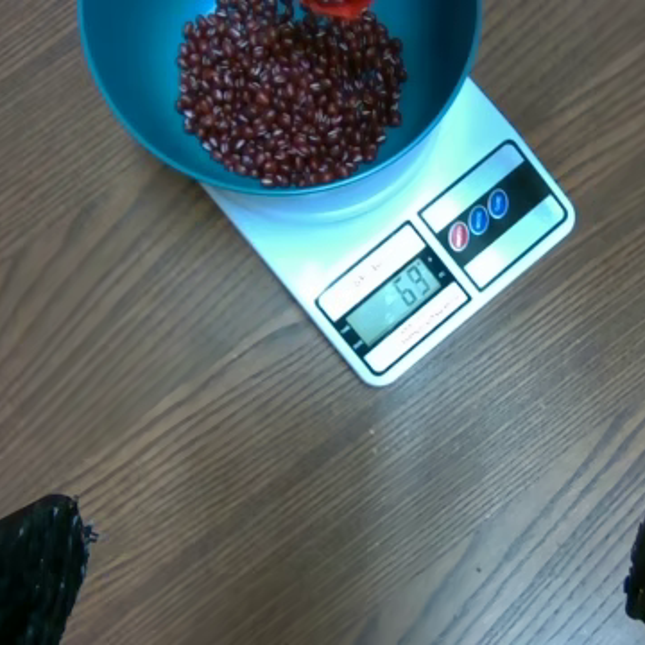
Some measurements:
Operator: State whether the scale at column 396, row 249 appears left or right of the gripper.
Robot: right
Operator: I'm aiming for the teal bowl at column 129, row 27: left or right from here?
Robot: left
Operator: How much does the wrist need to advance for the fingertips to be even with the teal bowl? Answer in cm. Round it. Number only.
Robot: 22
Operator: How far should I advance the hand so its fingertips are level with the scale? Answer in cm. Round it. Number only.
Robot: 23
Operator: gripper cam: up or down to line up with the teal bowl?
Robot: up
